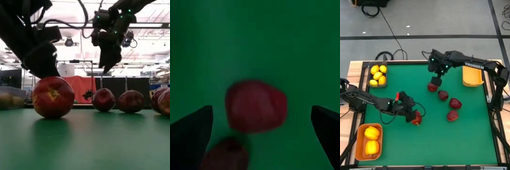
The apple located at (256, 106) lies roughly 9.9 cm from the fingertips.
